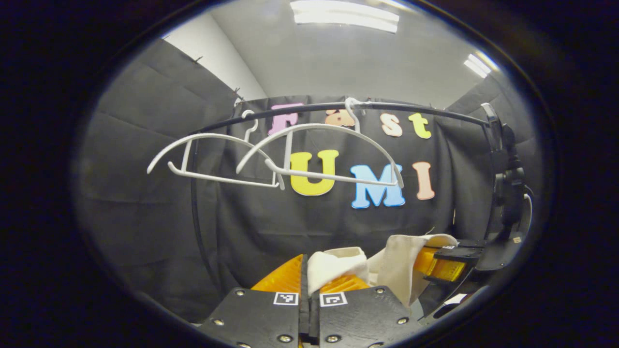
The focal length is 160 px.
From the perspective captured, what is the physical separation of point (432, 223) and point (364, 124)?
2.926 feet

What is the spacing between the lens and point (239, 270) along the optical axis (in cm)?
79.9

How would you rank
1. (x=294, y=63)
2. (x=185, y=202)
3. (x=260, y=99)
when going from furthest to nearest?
(x=294, y=63), (x=260, y=99), (x=185, y=202)

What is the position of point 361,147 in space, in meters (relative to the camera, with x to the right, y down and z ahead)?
(0.346, -0.217, 0.963)

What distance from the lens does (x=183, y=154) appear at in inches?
26.67

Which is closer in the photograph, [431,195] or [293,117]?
[431,195]

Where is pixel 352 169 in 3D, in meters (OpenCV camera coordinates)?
(0.274, -0.048, 0.940)

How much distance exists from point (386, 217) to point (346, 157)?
488 millimetres

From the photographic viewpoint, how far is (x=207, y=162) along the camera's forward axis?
895 mm

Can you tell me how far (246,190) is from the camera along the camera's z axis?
0.97 m

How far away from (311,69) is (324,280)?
2.78m

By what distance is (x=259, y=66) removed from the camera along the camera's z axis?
1.89 metres

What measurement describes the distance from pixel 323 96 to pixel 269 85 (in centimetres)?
181.9

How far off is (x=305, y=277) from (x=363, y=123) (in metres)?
1.14

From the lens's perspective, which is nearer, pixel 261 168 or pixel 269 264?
pixel 269 264

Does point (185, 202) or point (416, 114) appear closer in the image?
point (185, 202)

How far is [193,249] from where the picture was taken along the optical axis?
63.8cm

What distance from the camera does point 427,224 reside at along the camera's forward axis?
0.68 meters

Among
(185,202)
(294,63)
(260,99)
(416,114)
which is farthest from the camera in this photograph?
(294,63)

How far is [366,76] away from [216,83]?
2.22 m

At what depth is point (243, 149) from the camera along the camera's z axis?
1.03 m

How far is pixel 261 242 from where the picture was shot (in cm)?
85.2

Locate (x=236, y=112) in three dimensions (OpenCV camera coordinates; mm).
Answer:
(-659, -651, 1182)
